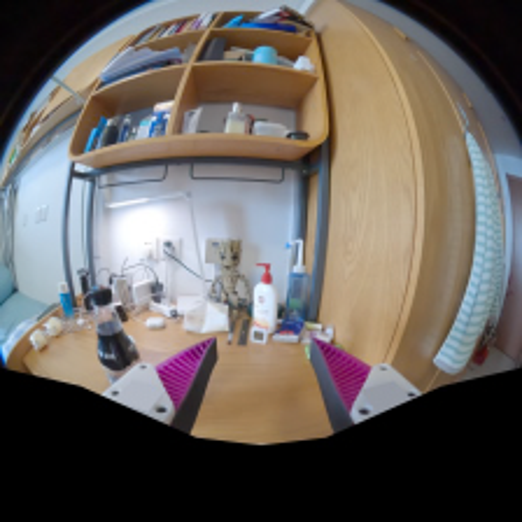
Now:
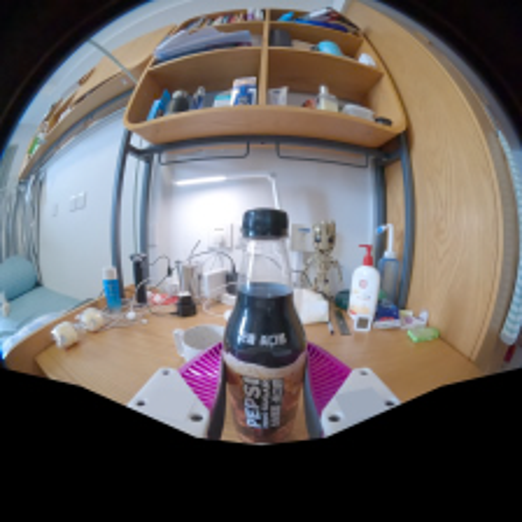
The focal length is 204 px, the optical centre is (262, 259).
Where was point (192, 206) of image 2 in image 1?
[126, 222]
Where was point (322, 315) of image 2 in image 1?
[222, 326]
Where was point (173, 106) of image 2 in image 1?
[104, 136]
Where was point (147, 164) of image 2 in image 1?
[92, 183]
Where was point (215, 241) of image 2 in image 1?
[144, 254]
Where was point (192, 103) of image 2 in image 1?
[120, 131]
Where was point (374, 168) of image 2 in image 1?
[297, 179]
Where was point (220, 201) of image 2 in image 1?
[148, 217]
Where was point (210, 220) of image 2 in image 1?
[141, 234]
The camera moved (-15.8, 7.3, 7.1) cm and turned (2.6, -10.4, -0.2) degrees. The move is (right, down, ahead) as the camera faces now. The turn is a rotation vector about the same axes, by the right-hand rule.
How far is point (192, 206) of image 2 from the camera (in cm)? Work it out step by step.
In image 1: (126, 222)
Lens distortion: too large to triangulate
Depth by eye ≈ 68.8 cm
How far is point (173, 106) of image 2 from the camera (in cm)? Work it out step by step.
In image 1: (104, 136)
Lens distortion: too large to triangulate
Depth by eye ≈ 41.8 cm
